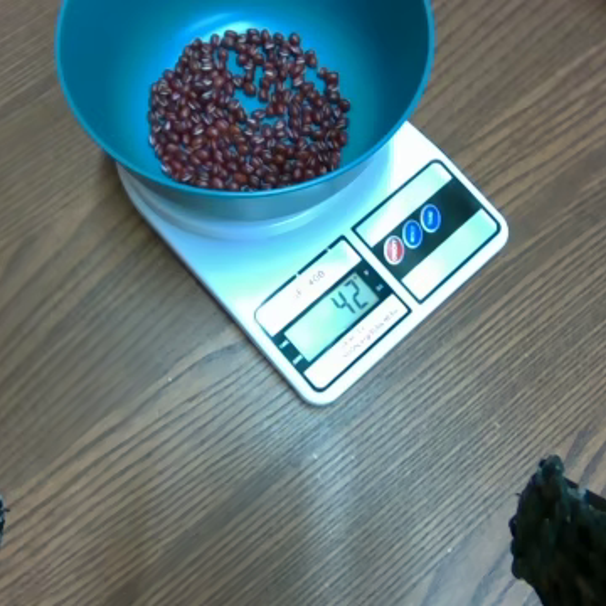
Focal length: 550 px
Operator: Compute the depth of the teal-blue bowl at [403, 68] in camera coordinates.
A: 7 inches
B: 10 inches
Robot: B
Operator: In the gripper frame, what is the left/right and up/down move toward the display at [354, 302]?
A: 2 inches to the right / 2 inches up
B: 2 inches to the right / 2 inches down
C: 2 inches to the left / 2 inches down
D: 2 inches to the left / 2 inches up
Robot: B
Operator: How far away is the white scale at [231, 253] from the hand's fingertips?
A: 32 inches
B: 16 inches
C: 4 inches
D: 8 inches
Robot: D
